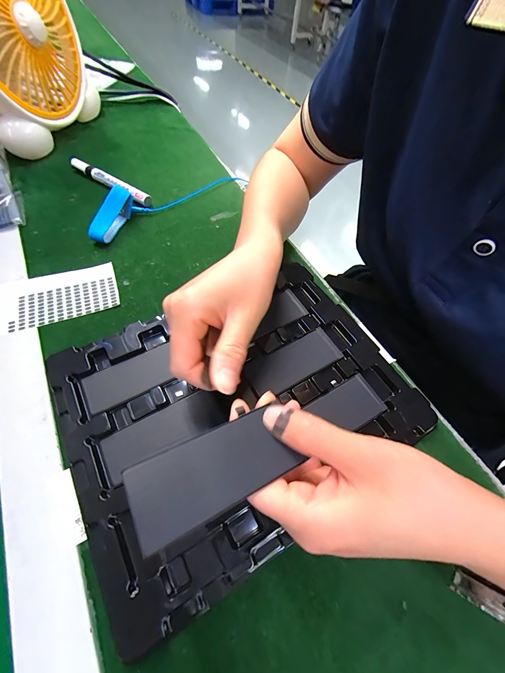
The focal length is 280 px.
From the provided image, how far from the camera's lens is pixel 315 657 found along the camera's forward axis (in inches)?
6.45

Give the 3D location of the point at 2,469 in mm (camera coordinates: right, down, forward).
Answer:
(-184, 98, 202)

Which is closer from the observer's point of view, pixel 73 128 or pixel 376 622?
pixel 376 622

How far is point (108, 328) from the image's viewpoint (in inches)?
10.87

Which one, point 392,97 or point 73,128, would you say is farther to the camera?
point 73,128

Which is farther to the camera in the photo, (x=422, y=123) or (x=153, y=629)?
(x=422, y=123)

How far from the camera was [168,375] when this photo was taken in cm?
24.6

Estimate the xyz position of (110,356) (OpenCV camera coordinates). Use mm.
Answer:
(-127, 18, 245)

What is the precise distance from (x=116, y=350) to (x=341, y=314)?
22.3cm

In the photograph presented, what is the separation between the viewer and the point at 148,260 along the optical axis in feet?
1.05

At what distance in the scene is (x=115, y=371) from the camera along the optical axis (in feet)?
0.80

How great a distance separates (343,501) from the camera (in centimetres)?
13.4

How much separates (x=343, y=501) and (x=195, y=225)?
0.34 metres

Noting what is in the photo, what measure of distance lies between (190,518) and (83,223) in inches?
14.32

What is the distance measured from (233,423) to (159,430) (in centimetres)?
9.2

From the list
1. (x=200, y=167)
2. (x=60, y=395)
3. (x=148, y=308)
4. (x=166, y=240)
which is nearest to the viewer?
(x=60, y=395)

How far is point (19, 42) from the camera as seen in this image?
0.34m

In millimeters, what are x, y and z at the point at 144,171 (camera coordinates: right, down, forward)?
(-163, -250, 415)

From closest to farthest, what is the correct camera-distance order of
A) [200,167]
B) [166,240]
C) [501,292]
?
[501,292] < [166,240] < [200,167]

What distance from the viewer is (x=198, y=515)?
129 millimetres

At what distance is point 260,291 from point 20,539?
231 millimetres

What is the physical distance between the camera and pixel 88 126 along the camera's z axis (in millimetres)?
467

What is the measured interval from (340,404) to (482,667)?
0.559 feet
